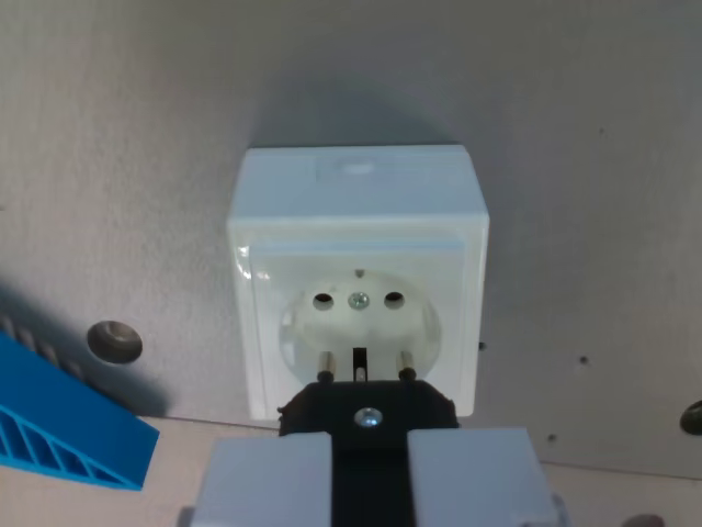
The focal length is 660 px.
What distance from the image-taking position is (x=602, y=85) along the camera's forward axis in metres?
0.18

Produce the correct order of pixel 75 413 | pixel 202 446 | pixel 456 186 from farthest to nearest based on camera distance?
pixel 202 446 > pixel 75 413 > pixel 456 186

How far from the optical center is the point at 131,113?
18.4cm

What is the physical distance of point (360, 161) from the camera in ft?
0.59

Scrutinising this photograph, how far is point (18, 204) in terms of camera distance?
198 millimetres

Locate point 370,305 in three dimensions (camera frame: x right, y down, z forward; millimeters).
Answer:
(4, 10, 178)

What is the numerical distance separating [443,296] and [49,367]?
0.14 metres

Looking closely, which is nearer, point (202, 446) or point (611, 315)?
point (611, 315)

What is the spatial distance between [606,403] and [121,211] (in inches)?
6.88

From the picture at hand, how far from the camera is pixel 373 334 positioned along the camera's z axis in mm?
182

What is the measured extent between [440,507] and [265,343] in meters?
0.08

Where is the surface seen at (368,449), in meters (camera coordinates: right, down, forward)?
(0.002, 0.030, 0.110)

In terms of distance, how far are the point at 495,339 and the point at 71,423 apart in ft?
0.45

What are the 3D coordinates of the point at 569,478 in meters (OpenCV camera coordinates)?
(0.081, 0.080, 0.257)

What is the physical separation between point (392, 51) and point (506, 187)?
0.05 m

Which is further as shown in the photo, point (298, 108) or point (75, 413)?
point (75, 413)

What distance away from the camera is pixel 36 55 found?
17.6 centimetres

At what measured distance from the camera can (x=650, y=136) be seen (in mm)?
188

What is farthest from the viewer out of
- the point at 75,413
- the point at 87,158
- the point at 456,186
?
the point at 75,413

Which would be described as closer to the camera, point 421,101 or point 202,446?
point 421,101

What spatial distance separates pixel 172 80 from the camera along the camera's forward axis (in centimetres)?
17.9

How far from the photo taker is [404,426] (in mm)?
113

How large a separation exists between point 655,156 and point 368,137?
0.08m
